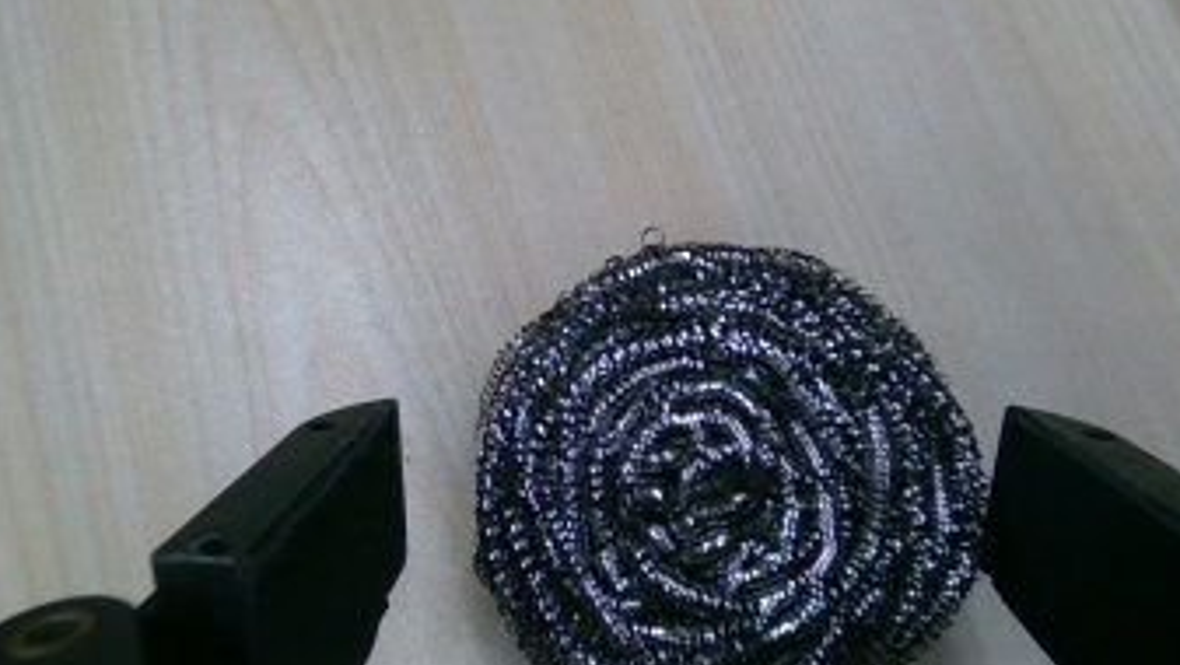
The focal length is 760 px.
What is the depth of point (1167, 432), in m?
0.114
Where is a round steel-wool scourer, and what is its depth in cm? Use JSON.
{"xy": [730, 481], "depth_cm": 8.1}
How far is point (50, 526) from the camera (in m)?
0.123
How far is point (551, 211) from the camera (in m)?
0.125
